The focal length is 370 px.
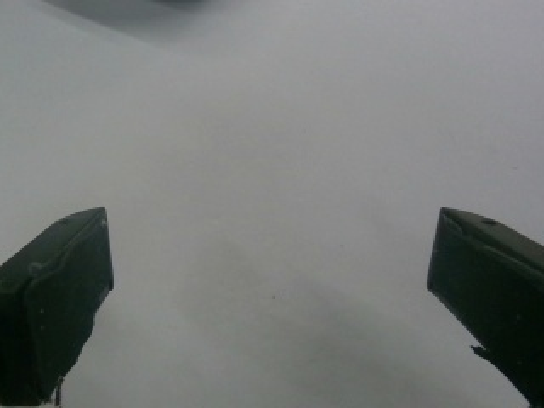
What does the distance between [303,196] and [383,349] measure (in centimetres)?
6.3

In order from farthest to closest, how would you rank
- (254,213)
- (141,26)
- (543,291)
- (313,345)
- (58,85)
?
(141,26), (58,85), (254,213), (313,345), (543,291)

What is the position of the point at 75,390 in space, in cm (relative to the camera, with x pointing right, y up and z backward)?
(-6.1, -5.8, -10.8)

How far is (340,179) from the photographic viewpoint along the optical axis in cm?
15.9

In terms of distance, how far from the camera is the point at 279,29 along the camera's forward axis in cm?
20.7

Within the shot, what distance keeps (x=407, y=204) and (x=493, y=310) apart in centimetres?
8.3

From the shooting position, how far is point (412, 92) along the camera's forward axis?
192mm

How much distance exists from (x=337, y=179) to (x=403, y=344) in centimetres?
6.7

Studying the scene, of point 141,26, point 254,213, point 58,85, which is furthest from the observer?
point 141,26

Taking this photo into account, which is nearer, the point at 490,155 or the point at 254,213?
the point at 254,213

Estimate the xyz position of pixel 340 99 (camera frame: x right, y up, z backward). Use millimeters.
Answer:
(33, 51, -183)

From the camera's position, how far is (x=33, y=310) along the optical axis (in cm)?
5.8

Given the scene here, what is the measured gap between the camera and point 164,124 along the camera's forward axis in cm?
16.4

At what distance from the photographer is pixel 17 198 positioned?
13.8 cm

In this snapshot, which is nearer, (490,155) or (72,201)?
(72,201)

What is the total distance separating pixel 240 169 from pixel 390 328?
83mm

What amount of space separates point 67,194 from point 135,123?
0.146 ft

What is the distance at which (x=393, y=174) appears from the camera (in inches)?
6.44

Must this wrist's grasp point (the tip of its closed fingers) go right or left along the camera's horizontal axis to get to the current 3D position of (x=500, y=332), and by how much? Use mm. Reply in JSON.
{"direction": "right", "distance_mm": 46}

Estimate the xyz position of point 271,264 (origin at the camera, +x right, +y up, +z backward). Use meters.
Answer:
(-0.001, -0.022, -0.137)

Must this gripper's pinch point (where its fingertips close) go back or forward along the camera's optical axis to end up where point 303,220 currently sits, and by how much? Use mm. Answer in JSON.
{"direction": "forward", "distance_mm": 35}

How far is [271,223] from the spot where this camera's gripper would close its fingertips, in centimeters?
3.2

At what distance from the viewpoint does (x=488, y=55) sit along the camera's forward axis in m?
0.21

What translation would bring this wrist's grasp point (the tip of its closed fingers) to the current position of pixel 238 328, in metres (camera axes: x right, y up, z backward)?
(-0.009, -0.036, -0.011)

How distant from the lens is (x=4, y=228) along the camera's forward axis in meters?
0.13

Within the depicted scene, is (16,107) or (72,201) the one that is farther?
(16,107)

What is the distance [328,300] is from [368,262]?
0.071 ft
